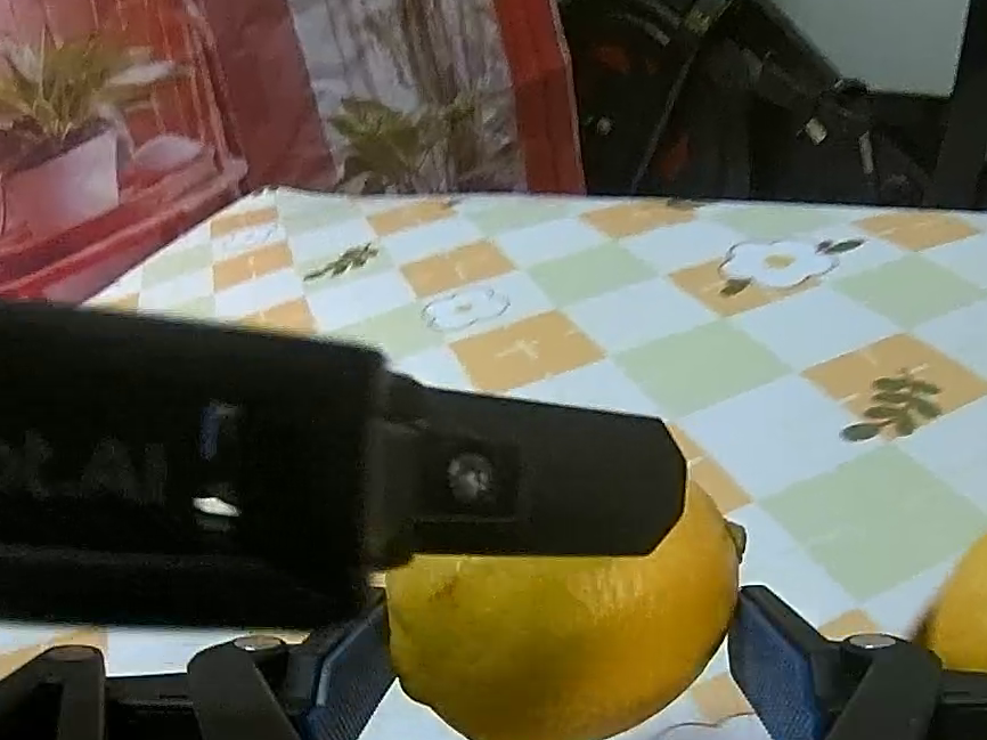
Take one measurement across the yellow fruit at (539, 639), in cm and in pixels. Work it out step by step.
Physical span ~ 5.3 cm
Opposite edges: (400, 679), (738, 584)
Span in the image = sqrt((738 - 400)**2 + (679 - 584)**2) = 351 px
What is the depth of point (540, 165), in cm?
123.7
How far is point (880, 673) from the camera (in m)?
0.086
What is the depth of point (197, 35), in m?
0.868
